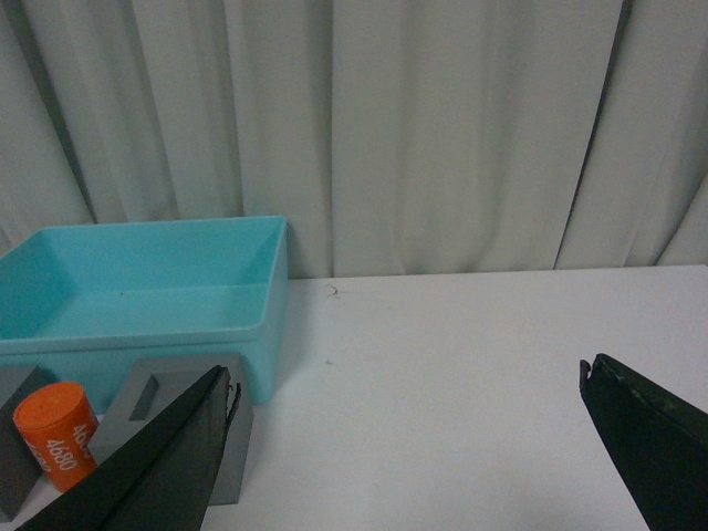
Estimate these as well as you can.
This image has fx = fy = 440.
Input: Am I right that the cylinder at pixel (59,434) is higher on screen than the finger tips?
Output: No.
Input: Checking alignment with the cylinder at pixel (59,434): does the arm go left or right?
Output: The answer is left.
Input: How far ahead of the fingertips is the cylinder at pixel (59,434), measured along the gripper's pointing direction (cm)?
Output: 14.2 cm ahead.
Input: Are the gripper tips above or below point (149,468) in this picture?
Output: The gripper tips appear above point (149,468) in the picture.
